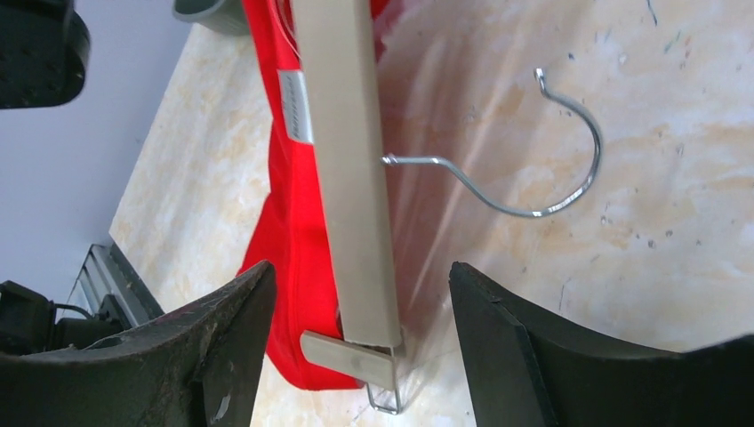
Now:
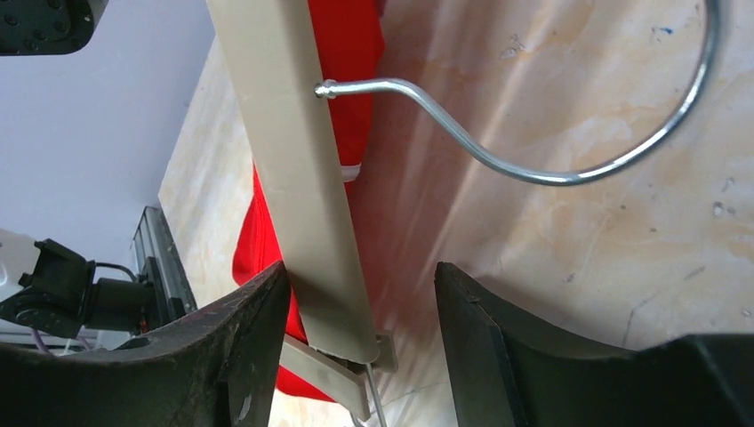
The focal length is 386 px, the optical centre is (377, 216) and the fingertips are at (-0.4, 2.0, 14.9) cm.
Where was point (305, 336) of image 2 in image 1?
[341, 333]
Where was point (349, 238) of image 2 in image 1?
[390, 256]
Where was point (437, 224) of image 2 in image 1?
[427, 241]
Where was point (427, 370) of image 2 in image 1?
[428, 352]
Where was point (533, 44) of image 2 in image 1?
[486, 114]
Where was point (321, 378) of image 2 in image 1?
[354, 365]
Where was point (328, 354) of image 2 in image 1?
[362, 344]
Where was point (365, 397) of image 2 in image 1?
[394, 372]
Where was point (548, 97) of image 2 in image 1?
[499, 150]
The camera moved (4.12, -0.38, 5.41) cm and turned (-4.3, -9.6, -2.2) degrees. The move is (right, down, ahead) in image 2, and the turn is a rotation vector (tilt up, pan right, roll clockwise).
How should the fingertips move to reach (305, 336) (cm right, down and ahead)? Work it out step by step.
Same point in image 1: (341, 333)
Lens distortion: small
Without the rotation = (341, 333) rotated by (4.3, 9.6, 2.2) degrees = (402, 302)
Disparity in x = 402 - 305 = 97 px
Pixels from centre = 402 - 377 = 25 px
Depth = (focal length * move right - pixels from centre * move ahead) / disparity = (386 * 4.12 - 25 * 5.41) / 97 = (1590.32 - 135.25) / 97 = 1455.07 / 97 = 15.0 cm
Right of the camera = (x - centre x) * depth / focal length = (305 - 377) * 15.0 / 386 = -2.8 cm
Down from the camera = (y - centre y) * depth / focal length = (336 - 216) * 15.0 / 386 = 4.7 cm
Offset = (right, down, depth) - fingertips = (-2.8, 4.7, 15.0) - (-0.4, 2.0, 14.9) = (-2.4, 2.7, 0.1) cm
Between the fingers? no
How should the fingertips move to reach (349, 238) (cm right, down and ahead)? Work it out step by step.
Same point in image 1: (390, 256)
Lens distortion: small
Without the rotation = (390, 256) rotated by (4.3, 9.6, 2.2) degrees = (454, 229)
Disparity in x = 454 - 349 = 105 px
Pixels from centre = 454 - 377 = 77 px
Depth = (focal length * move right - pixels from centre * move ahead) / disparity = (386 * 4.12 - 77 * 5.41) / 105 = (1590.32 - 416.57) / 105 = 1173.75 / 105 = 11.2 cm
Right of the camera = (x - centre x) * depth / focal length = (349 - 377) * 11.2 / 386 = -0.8 cm
Down from the camera = (y - centre y) * depth / focal length = (238 - 216) * 11.2 / 386 = 0.6 cm
Offset = (right, down, depth) - fingertips = (-0.8, 0.6, 11.2) - (-0.4, 2.0, 14.9) = (-0.4, -1.4, -3.7) cm
Between the fingers? no
